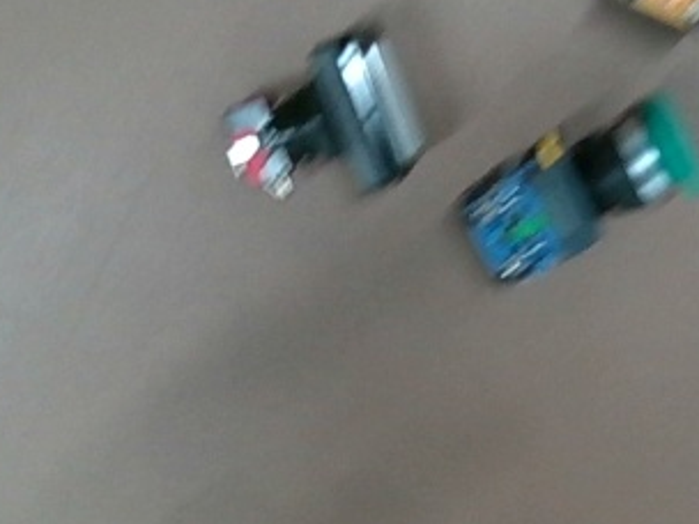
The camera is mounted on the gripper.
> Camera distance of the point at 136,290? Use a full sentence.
Seen from the camera, the point at 136,290 lies at a depth of 35.3 cm.
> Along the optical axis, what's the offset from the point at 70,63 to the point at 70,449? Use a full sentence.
The front-to-back separation from the point at 70,63 back to the point at 70,449 is 5.6 cm.
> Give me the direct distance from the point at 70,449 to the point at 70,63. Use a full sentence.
The real-world distance between the point at 70,449 and the point at 70,63 is approximately 15.9 cm.
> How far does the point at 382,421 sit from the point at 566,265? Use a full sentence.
Taking depth into account, the point at 566,265 and the point at 382,421 are 9.8 cm apart.
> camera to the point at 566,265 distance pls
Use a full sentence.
The camera is separated from the point at 566,265 by 32.6 cm.
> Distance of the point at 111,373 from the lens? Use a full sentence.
The estimated depth of the point at 111,373 from the camera is 36.7 cm.
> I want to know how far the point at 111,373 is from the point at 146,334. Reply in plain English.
Straight-line distance, the point at 111,373 to the point at 146,334: 2.3 cm.
